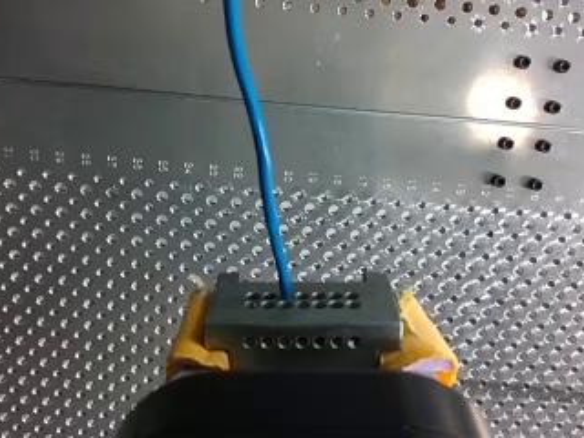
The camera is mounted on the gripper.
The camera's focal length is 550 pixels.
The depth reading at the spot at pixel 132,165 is 43.8cm.
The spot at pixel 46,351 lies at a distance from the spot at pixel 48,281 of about 6.7cm.
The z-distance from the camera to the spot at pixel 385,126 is 43.0cm.
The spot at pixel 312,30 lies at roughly 41.0cm from the camera.
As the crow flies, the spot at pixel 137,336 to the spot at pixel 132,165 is 15.2cm.
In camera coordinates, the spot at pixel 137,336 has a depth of 48.0cm.
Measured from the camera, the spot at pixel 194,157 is 43.7cm away.
